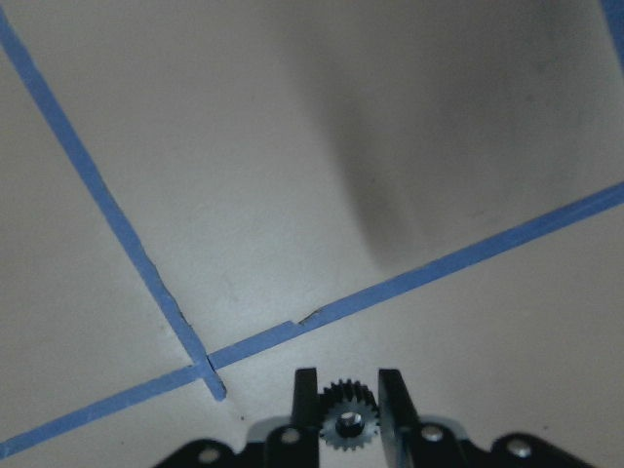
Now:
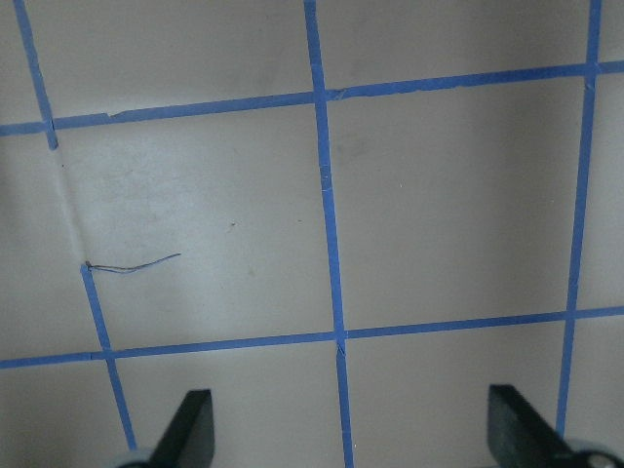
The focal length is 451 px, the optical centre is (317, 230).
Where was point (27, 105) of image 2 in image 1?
[163, 349]
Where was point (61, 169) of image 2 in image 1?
[242, 423]
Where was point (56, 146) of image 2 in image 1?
[224, 394]
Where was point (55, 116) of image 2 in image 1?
[210, 350]
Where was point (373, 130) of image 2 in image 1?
out of view
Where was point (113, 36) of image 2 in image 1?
[272, 197]
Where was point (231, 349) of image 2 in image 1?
out of view
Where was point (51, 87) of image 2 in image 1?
[192, 309]
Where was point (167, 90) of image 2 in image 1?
[384, 252]
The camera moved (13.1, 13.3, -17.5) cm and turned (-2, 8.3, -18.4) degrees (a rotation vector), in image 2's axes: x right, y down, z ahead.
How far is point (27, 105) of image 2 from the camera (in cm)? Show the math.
Same point in image 1: (163, 349)
Lens distortion: small
Corrected for the turn = (163, 349) rotated by (2, -8.3, 18.4) degrees = (58, 271)
Shift in y = 271 − 105 = 166 px
Pixels from centre = 271 − 230 = 41 px
Depth = (focal length × move down − pixels from centre × move ahead) ÷ shift = (451 × 13.3 − 41 × (-17.5)) ÷ 166 = (5998.3 − (-717.5)) ÷ 166 = 6715.8 ÷ 166 = 40.5 cm
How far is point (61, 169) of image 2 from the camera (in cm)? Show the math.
Same point in image 1: (242, 423)
Lens distortion: small
Corrected for the turn = (242, 423) rotated by (2, -8.3, 18.4) degrees = (118, 368)
Shift in y = 368 − 169 = 199 px
Pixels from centre = 368 − 230 = 138 px
Depth = (focal length × move down − pixels from centre × move ahead) ÷ shift = (451 × 13.3 − 138 × (-17.5)) ÷ 199 = (5998.3 − (-2415)) ÷ 199 = 8413.3 ÷ 199 = 42.3 cm
